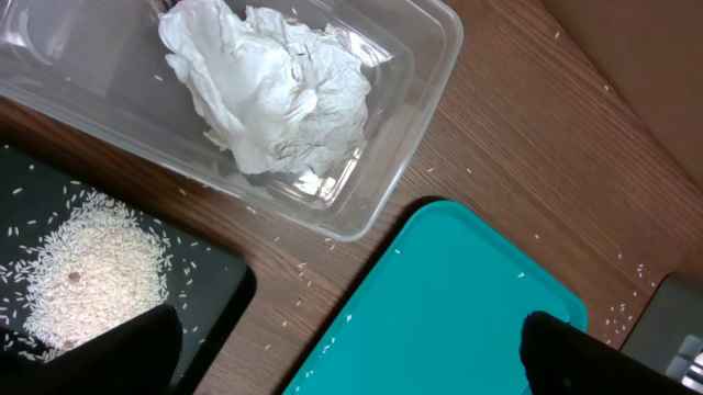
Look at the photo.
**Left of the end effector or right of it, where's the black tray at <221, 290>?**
left

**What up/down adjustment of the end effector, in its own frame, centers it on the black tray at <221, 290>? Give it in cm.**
down by 15.9 centimeters

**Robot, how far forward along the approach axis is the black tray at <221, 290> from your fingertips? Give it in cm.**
roughly 19.9 centimeters

